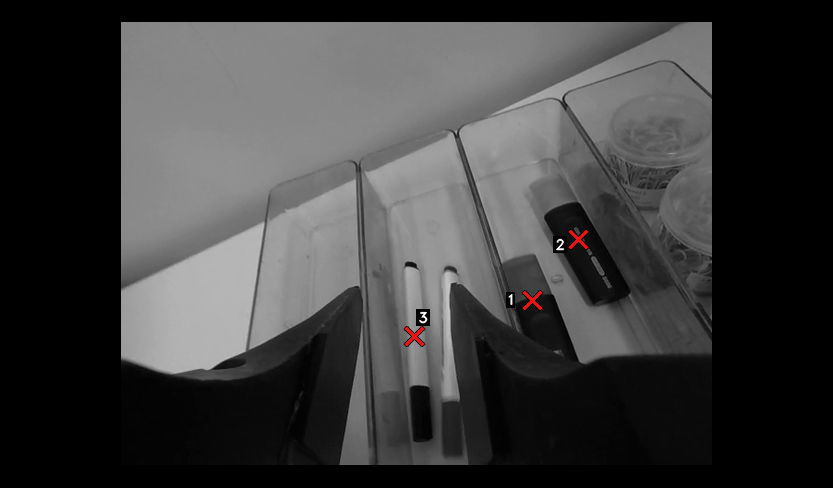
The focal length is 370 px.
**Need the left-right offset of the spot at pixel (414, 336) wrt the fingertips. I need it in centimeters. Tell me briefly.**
For the spot at pixel (414, 336): 0.3 cm to the right.

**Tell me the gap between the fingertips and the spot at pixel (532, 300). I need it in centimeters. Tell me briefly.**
approx 10.9 cm

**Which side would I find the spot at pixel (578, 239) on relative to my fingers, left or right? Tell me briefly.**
Hmm, right.

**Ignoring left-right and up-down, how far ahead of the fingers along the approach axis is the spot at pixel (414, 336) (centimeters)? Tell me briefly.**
Approx. 2.9 cm.

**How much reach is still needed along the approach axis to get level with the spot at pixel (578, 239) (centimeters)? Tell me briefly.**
The spot at pixel (578, 239): 7.7 cm.

